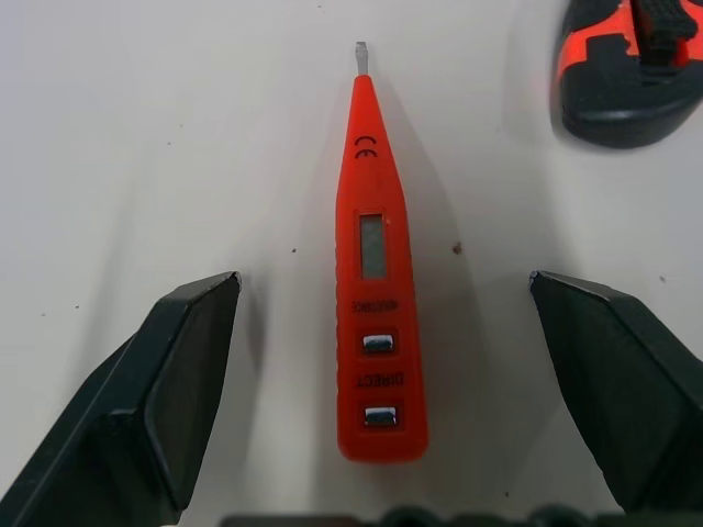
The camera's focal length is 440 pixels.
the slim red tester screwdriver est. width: 15 mm
